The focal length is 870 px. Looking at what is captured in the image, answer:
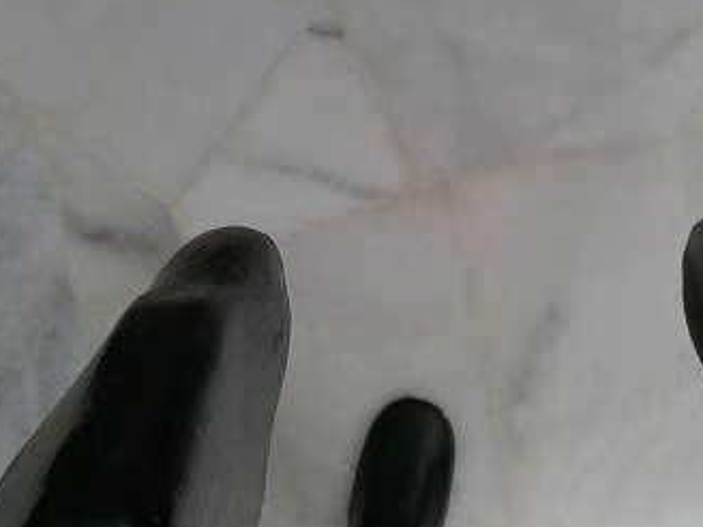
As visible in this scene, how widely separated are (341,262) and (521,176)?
159 mm

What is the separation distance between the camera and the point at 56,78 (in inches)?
29.45

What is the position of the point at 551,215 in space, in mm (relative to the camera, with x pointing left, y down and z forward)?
(-158, -38, 673)

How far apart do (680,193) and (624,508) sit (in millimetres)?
242

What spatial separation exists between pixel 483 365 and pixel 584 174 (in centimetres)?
17.0

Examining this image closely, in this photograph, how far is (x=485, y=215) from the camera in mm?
680

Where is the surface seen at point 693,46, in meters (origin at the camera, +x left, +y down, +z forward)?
(-0.278, -0.176, 0.676)

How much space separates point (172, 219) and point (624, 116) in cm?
37.5

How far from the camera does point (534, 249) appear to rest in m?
0.671

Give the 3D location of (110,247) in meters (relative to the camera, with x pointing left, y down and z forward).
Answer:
(0.195, -0.014, 0.714)

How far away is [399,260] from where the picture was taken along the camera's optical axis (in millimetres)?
686

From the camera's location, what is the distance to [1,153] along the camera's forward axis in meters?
0.740

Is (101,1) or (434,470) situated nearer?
(434,470)

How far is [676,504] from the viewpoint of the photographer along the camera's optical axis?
637 millimetres

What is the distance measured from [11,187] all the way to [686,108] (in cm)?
55.8

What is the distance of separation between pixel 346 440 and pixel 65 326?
24.2 centimetres

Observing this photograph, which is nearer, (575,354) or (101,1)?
(575,354)

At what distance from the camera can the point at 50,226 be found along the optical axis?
2.373 ft

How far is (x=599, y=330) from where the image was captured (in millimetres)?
657

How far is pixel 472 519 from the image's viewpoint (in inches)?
25.87
